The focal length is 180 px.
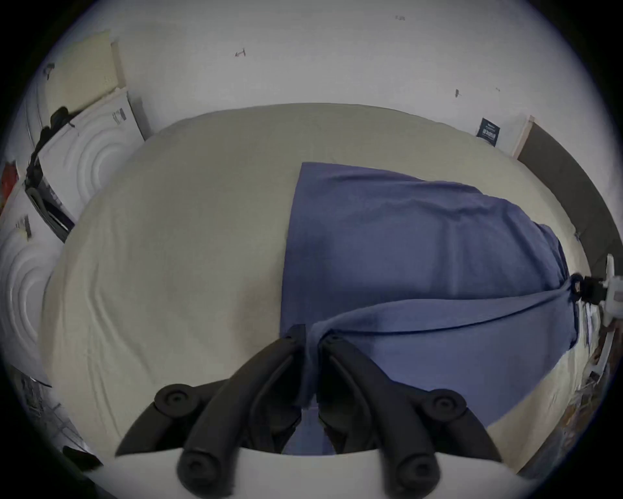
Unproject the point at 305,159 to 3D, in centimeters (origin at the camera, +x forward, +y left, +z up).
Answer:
(28.0, 1.0, 14.9)

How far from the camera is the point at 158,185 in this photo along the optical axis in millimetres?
269

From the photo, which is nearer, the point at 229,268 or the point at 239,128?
the point at 229,268

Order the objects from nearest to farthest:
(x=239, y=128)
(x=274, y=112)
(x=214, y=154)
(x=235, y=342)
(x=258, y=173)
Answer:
1. (x=235, y=342)
2. (x=258, y=173)
3. (x=214, y=154)
4. (x=239, y=128)
5. (x=274, y=112)

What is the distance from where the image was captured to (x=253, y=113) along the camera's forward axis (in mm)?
514

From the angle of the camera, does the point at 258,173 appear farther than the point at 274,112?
No

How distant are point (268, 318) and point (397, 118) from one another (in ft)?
2.35

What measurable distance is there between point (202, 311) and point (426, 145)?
21.55 inches

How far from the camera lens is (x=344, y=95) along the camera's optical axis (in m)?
0.60

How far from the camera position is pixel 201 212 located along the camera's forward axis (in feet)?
0.70

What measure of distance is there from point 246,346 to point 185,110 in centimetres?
108.0

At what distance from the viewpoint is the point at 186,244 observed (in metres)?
0.19

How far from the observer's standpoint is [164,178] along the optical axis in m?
0.28

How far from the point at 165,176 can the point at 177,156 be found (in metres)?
0.10

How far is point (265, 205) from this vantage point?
217 mm

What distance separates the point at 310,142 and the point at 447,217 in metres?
0.28

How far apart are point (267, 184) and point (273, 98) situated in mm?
697

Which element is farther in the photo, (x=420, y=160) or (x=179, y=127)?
(x=179, y=127)

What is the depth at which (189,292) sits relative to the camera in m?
0.15

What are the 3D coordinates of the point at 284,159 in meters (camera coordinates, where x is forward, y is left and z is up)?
(0.282, 0.046, 0.151)

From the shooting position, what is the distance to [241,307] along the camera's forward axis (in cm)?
14.8

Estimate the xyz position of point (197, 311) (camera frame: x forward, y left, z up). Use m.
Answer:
(0.144, 0.106, -0.057)

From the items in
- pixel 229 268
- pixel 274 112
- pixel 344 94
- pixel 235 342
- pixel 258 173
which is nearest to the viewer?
pixel 235 342
